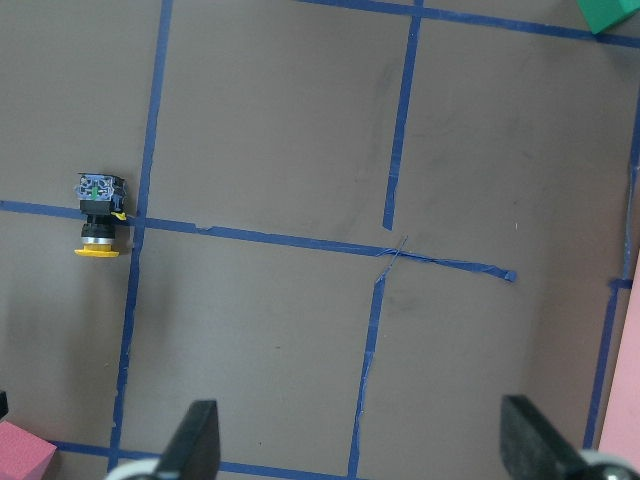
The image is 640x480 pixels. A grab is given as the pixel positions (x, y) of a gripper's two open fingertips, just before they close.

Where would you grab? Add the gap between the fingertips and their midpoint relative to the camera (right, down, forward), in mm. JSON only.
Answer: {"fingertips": [[79, 215], [139, 215]], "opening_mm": 58, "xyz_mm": [-205, -25, 450]}

